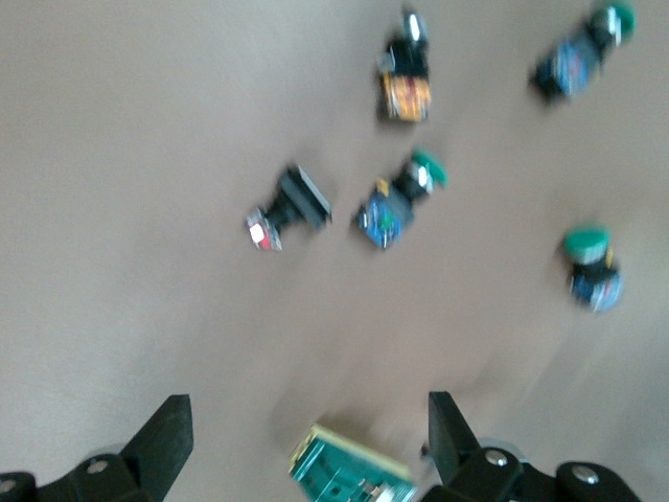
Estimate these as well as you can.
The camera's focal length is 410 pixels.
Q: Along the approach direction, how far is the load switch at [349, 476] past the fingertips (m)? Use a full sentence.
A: The fingertips would draw even with the load switch at [349, 476] after a forward move of 0.168 m.
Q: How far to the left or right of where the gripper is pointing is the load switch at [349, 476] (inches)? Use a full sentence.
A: The lateral offset of the load switch at [349, 476] from the gripper fingertips is 0.9 in to the right.
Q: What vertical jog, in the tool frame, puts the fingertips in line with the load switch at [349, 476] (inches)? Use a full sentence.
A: The gripper's vertical error to the load switch at [349, 476], expressed in its own frame, is 6.1 in down.
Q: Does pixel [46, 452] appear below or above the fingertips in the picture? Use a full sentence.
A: Pixel [46, 452] appears below the fingertips in the picture.
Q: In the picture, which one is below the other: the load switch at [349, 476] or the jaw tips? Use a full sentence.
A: In the picture, the load switch at [349, 476] is below the jaw tips.
